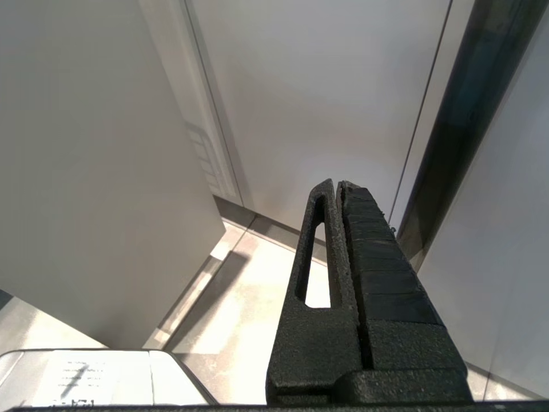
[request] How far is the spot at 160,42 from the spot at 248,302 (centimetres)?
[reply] About 53.5 cm, straight-line.
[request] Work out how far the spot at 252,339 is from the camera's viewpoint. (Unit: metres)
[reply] 0.770 m from the camera.
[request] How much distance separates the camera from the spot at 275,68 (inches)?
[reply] 18.9 in from the camera.
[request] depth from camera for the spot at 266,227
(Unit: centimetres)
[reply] Close to 92.5 cm.
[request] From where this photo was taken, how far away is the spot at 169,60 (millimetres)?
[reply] I'd say 577 mm.
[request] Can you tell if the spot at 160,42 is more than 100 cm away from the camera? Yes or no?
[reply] No.
